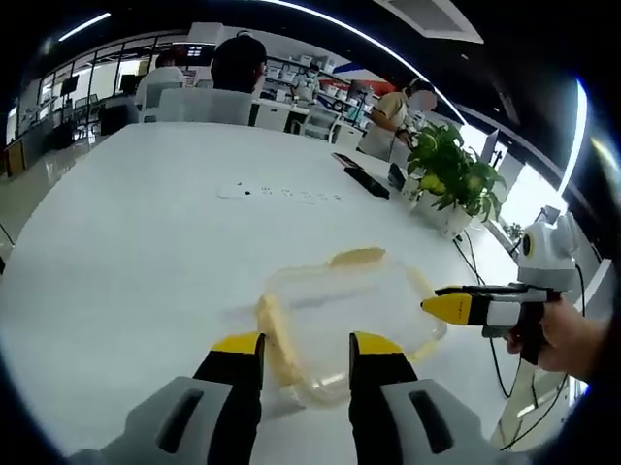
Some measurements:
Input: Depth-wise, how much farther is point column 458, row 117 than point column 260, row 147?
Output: 138.0 inches farther.
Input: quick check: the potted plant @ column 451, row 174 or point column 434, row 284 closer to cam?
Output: Should be point column 434, row 284.
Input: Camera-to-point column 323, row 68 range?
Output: That's 158.3 inches.
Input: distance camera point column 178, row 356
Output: The camera is 5.2 inches from point column 178, row 356.
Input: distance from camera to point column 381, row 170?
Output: Approximately 34.9 inches.
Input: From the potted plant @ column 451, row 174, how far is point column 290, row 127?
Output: Roughly 110.5 inches in a straight line.
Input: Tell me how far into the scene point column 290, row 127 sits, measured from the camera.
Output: 107.7 inches or so.
